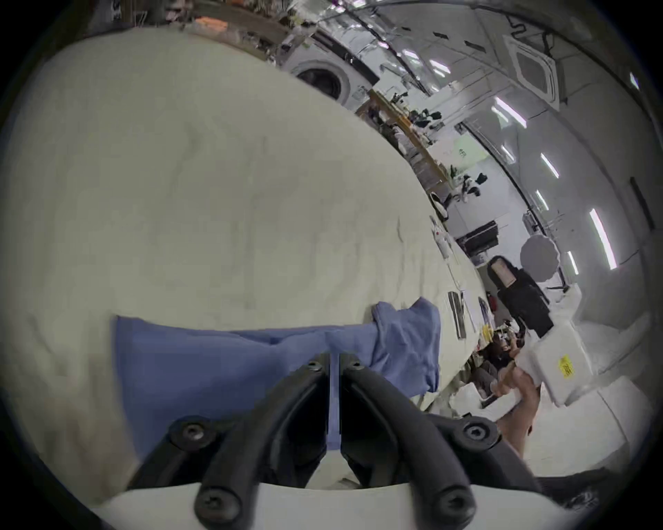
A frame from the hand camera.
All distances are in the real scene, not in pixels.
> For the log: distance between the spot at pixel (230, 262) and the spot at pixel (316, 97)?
0.742 metres
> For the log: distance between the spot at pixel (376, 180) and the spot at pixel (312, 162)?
0.250 metres
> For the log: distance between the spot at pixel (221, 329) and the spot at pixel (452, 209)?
5.292 metres
